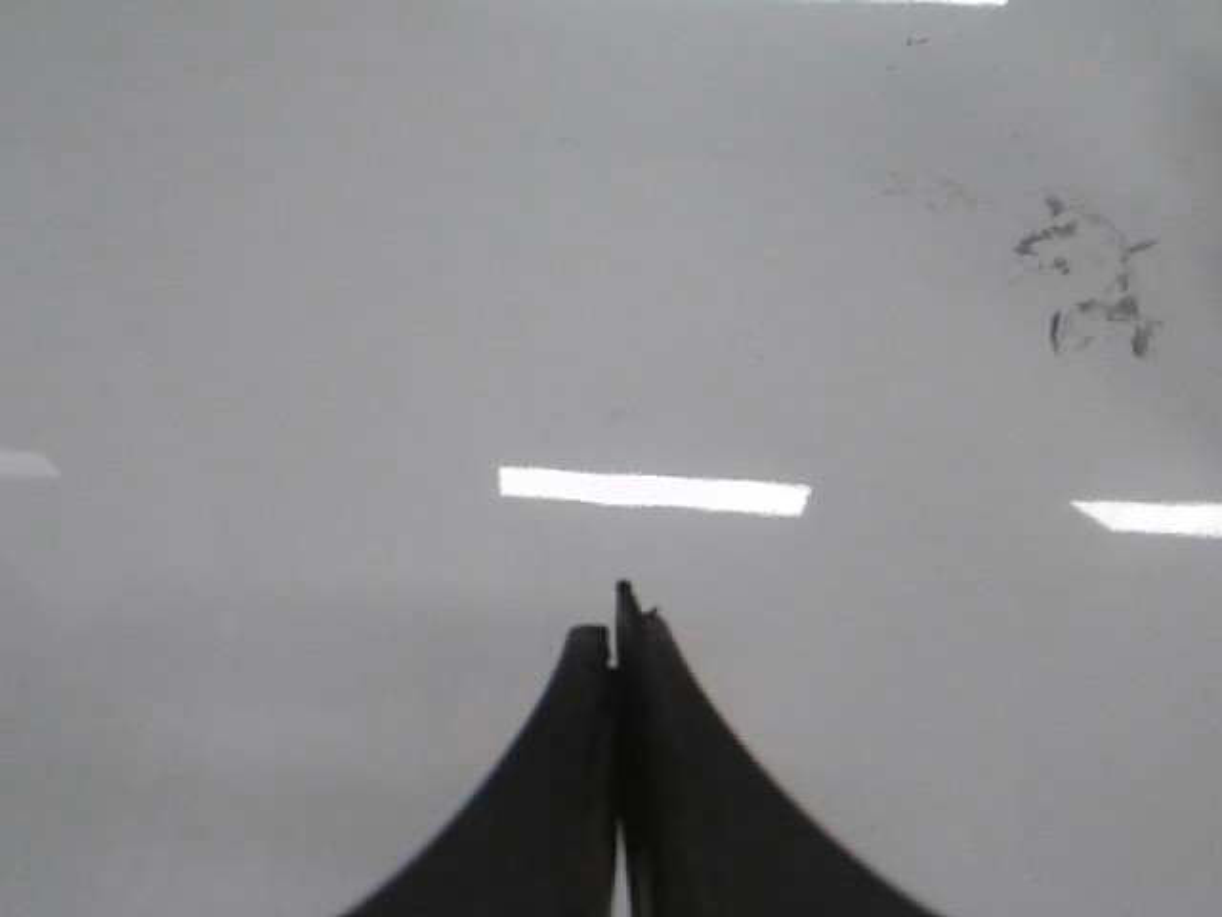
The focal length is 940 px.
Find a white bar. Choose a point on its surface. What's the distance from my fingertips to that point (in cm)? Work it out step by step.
Where the fingertips would meet: pixel (629, 695), depth ~ 11.7 cm
White bar: pixel (760, 497), depth ~ 33.5 cm
Ahead = object depth - fingertip depth = 33.5 - 11.7 = 21.8 cm
Right of the fingertips ~ 5.2 cm
Down from the fingertips ~ -1.0 cm
Total distance = sqrt(ahead**2 + right**2 + down**2) = sqrt(21.8**2 + 5.2**2 + (-1.0)**2) = 22.4 cm
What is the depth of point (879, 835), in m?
0.32
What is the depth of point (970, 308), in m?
0.34
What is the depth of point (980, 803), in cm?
32.4
